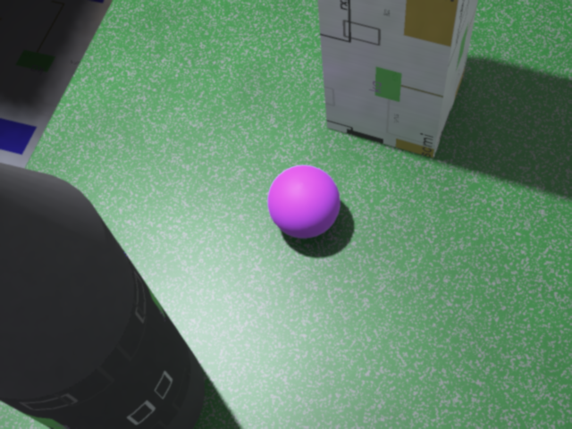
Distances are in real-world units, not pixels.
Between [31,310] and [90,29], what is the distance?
4.879 ft

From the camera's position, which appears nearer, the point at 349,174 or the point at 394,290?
the point at 394,290

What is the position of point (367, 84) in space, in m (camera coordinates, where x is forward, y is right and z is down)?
(0.441, 0.047, -0.074)

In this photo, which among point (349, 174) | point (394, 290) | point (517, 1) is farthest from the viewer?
point (517, 1)

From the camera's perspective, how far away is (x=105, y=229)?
273mm

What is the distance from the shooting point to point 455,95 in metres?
0.495

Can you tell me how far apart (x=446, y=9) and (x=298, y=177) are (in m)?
0.126

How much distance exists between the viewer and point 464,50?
1.508 ft

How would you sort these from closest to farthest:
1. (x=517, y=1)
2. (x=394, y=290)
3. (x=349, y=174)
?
(x=394, y=290), (x=349, y=174), (x=517, y=1)

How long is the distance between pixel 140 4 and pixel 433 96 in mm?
248

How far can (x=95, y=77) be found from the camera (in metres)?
0.536

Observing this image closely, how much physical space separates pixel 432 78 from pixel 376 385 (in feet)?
0.557

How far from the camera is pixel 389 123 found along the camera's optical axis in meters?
0.468

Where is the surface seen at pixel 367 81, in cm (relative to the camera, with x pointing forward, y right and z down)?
(43.9, 4.7, -7.6)

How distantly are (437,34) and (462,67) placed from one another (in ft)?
0.354

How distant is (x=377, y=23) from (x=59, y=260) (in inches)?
8.64

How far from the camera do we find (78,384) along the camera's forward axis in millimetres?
284

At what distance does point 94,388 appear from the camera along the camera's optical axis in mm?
295

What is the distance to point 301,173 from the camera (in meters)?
0.439

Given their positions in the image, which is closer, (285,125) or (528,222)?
(528,222)

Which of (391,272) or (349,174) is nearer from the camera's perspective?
(391,272)

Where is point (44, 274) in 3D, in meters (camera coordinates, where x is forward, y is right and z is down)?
(0.240, -0.075, 0.019)

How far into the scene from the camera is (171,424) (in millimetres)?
386
